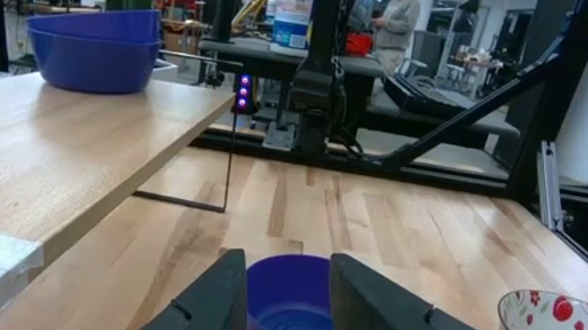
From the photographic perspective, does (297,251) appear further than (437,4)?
No

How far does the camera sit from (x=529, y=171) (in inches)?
30.57

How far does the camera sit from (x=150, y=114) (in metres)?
0.352

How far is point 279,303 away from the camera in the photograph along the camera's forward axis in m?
0.359

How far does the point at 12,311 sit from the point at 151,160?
0.178 meters

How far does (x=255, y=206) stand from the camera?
569 mm

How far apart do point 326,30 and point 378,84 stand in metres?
0.711

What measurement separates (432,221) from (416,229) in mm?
49

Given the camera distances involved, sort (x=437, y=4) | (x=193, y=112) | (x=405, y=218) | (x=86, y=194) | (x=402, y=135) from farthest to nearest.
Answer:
(x=437, y=4) → (x=402, y=135) → (x=405, y=218) → (x=193, y=112) → (x=86, y=194)

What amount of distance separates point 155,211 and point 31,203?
13.08 inches

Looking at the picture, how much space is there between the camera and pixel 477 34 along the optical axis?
156.31 inches

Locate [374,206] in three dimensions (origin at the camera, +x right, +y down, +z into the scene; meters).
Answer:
(0.116, 0.061, 0.643)

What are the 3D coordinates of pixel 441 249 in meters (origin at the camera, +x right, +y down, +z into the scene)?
(0.180, 0.104, 0.544)

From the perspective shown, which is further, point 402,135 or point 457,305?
point 402,135

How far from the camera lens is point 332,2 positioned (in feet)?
2.215

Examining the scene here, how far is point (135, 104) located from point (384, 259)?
1.015 feet

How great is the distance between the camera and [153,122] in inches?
13.07

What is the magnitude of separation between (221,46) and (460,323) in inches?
43.72

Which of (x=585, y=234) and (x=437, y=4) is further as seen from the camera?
(x=437, y=4)

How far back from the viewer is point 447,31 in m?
4.005

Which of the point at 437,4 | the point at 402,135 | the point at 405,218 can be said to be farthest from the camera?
the point at 437,4

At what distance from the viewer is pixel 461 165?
2.912ft

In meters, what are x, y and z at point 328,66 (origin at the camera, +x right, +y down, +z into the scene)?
(0.052, -0.155, 0.703)
